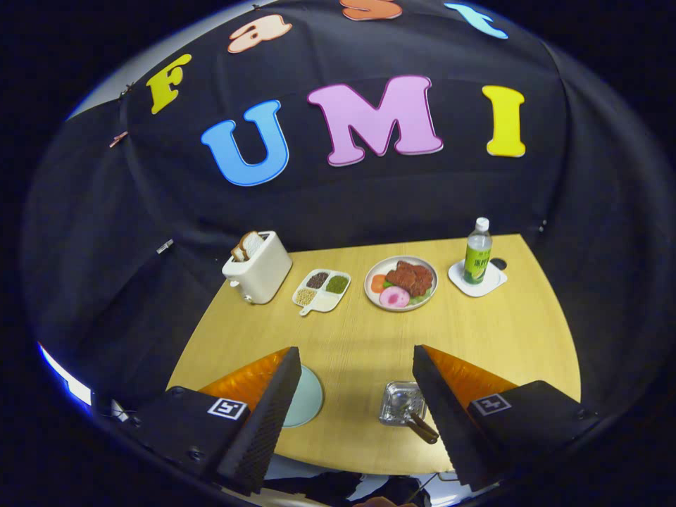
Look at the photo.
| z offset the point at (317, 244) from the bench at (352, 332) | 16 inches |
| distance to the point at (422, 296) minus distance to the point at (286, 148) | -5 inches |
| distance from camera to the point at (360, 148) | 26 inches |
